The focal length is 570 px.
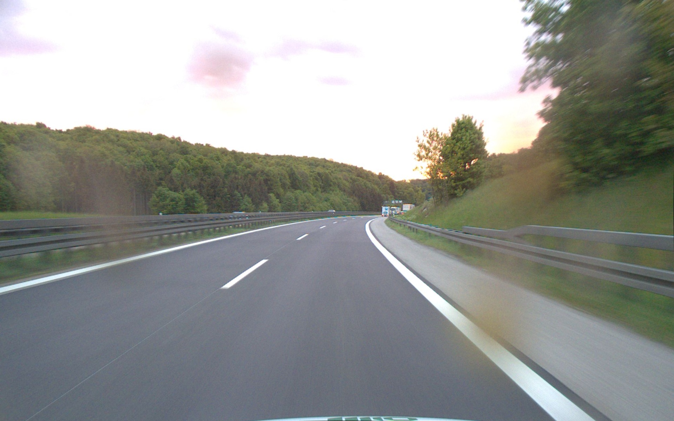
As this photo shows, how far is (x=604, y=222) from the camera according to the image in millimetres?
18608

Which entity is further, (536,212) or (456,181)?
(456,181)

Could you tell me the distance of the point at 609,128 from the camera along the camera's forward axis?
22463mm

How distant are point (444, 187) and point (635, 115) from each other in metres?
36.7

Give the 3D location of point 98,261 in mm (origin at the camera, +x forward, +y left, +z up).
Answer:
(15794, 6810, -1441)

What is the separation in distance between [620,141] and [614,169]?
1348 millimetres

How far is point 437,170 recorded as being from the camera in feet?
202

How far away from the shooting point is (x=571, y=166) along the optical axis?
25.4 meters

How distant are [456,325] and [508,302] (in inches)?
92.6

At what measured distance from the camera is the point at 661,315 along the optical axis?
7555mm

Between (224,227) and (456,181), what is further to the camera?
(456,181)

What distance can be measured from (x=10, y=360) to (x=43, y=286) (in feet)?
18.2

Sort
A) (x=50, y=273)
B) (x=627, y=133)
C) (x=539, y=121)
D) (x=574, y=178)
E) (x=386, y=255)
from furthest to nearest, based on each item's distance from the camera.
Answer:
1. (x=539, y=121)
2. (x=574, y=178)
3. (x=627, y=133)
4. (x=386, y=255)
5. (x=50, y=273)

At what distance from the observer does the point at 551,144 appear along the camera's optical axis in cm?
2462

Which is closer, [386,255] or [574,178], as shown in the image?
[386,255]

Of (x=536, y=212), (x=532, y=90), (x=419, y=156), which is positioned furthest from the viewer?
(x=419, y=156)

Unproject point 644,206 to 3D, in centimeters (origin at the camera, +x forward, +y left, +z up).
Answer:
(1732, -923, 1)

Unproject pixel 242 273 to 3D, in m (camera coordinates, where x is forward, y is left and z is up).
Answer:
(13.73, 2.43, -1.54)

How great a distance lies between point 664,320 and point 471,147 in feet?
170

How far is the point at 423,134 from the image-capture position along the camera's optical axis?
56.9m

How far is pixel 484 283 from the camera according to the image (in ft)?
40.3

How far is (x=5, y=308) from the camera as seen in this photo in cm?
857

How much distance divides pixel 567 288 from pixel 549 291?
21.2 inches
